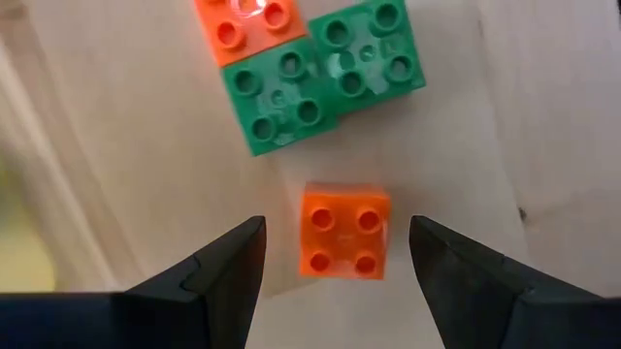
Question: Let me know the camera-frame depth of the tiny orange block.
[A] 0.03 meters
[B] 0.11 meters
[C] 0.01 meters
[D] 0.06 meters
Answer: B

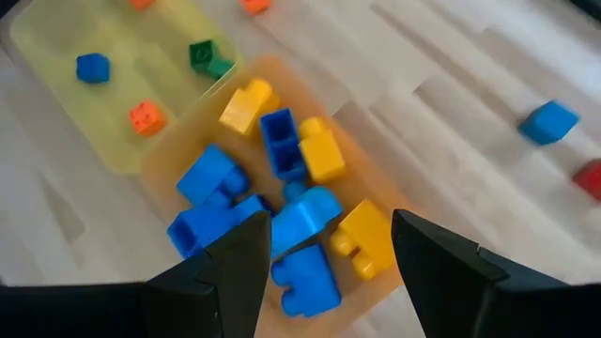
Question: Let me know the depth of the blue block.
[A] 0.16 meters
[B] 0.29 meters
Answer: B

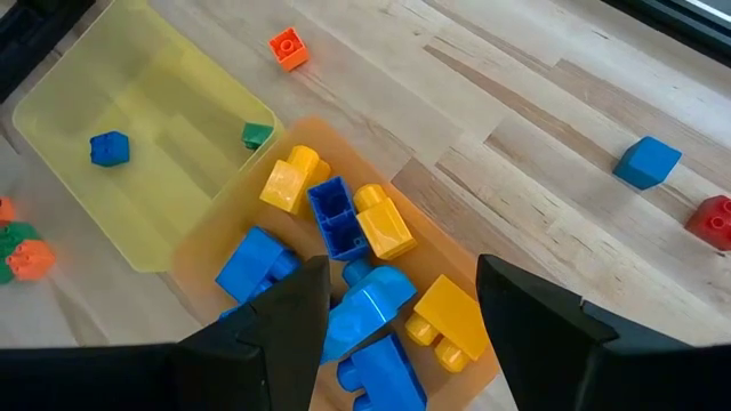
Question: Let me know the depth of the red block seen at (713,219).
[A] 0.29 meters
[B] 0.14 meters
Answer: A

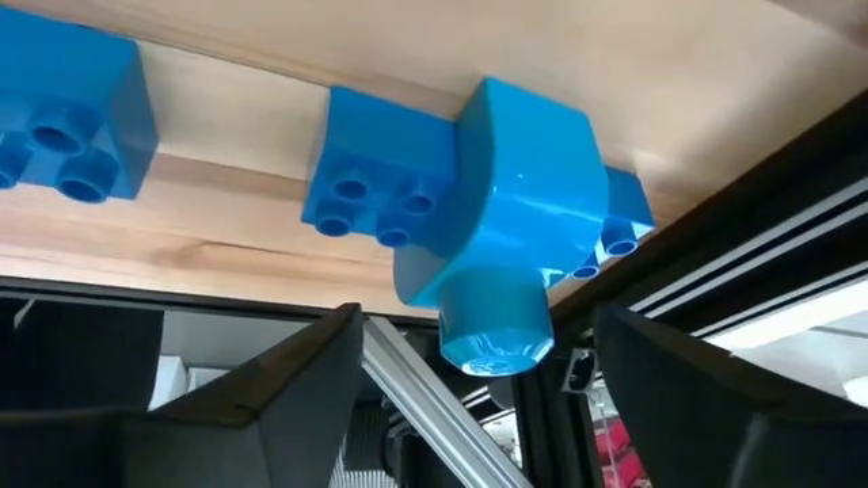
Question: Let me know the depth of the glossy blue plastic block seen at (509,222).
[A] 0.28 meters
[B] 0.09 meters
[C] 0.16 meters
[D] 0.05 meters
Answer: B

